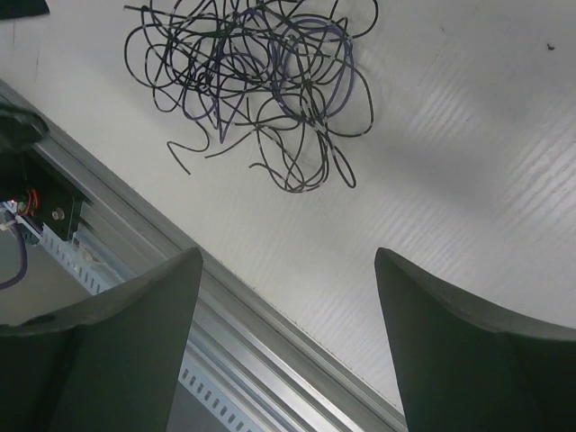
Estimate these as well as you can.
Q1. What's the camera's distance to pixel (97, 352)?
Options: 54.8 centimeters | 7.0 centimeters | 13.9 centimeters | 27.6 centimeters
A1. 7.0 centimeters

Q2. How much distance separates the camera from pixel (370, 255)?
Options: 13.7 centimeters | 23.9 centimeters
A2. 23.9 centimeters

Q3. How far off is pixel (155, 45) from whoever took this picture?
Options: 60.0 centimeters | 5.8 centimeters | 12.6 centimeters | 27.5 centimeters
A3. 27.5 centimeters

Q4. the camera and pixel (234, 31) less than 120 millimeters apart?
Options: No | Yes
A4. No

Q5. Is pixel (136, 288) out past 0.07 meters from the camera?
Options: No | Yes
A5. Yes

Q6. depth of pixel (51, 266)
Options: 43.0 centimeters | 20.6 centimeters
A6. 43.0 centimeters

